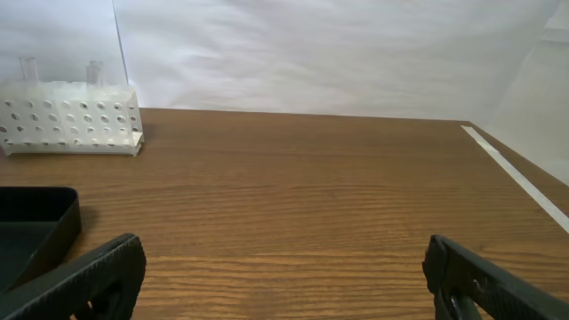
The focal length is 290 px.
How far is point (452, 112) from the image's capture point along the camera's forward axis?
2.255ft

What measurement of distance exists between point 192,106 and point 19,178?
1.013ft

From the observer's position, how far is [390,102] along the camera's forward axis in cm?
65.5

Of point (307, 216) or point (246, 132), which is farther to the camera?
point (246, 132)

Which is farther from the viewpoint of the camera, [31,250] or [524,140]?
[524,140]

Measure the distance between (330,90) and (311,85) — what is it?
4.3cm

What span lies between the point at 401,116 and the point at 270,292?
1.788 ft

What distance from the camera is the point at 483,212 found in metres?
0.415

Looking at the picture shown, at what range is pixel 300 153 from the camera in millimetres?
505

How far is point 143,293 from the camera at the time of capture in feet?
0.857

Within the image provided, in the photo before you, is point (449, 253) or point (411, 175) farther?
point (411, 175)

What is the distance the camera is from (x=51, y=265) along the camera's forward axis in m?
0.253

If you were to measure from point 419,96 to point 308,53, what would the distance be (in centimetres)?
27.8

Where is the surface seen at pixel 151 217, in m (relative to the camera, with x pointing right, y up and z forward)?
(-0.155, -0.064, 0.342)

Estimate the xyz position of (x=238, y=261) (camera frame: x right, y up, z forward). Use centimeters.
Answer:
(-4.6, -10.3, 30.2)

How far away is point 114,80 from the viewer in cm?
56.2

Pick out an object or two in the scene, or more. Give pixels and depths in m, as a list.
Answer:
- white rack (72, 120): 0.413 m

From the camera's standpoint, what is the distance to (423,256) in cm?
33.4
